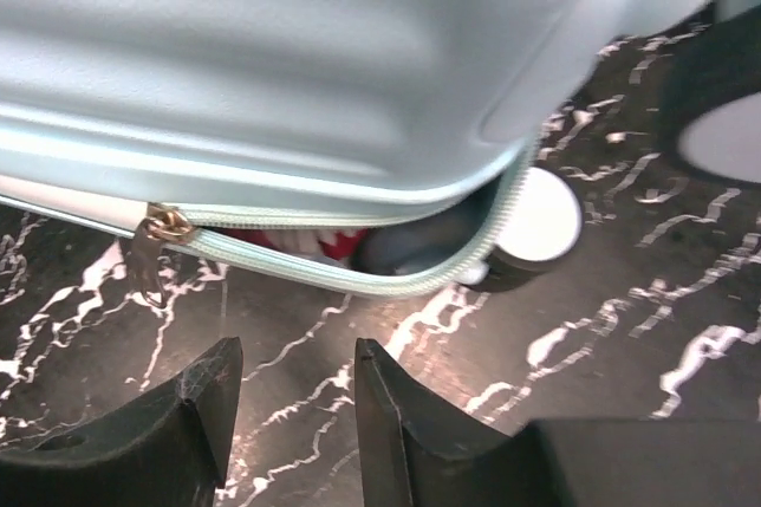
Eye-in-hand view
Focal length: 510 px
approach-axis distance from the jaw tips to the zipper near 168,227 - 0.027 m
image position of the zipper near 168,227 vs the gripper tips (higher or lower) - Higher
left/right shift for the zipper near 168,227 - Left: 0.036 m
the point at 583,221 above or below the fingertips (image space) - Above
